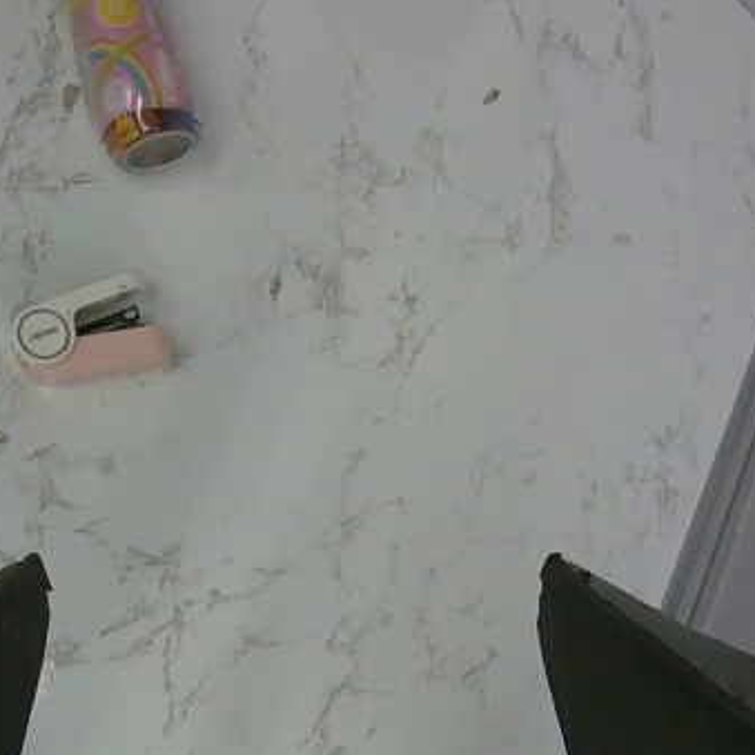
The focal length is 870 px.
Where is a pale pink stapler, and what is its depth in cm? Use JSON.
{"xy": [90, 332], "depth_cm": 37.4}
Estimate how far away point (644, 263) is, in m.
0.509
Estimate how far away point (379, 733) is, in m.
0.424
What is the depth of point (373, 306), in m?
0.444
